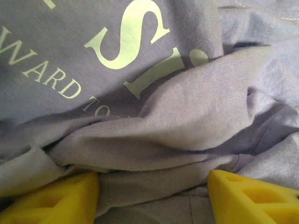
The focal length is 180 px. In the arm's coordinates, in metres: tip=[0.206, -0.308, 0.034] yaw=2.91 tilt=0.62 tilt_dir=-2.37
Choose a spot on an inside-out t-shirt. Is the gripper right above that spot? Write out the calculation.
Inside-out t-shirt: at (187, 117)
Going straight down, the gripper lands at: (154, 178)
Offset right in the image ~ 0.007 m
Offset up in the image ~ 0.030 m
Image right, in the arm's axes = (cos(yaw), sin(yaw)) = (cos(2.91), sin(2.91)) = (-0.973, 0.230)
Image up, in the arm's axes = (-sin(yaw), cos(yaw)) = (-0.230, -0.973)
Move = offset right * image right + offset up * image up = 0.007 * (-0.973, 0.230) + 0.030 * (-0.230, -0.973) = (-0.014, -0.028) m
Goal = tip + move = (0.206, -0.308) + (-0.014, -0.028) = (0.192, -0.336) m
Distance to move = sqrt((-0.014)**2 + (-0.028)**2) = 0.031 m
Lined up (within 0.02 m)? 0.031 >= 0.02, so no
